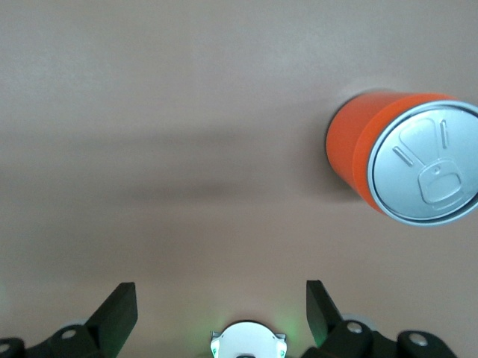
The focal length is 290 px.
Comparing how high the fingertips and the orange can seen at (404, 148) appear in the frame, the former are lower.
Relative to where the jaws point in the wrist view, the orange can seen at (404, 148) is 8 cm up.
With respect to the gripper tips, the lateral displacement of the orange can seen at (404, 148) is 22 cm right.
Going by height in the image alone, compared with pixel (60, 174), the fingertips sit lower.
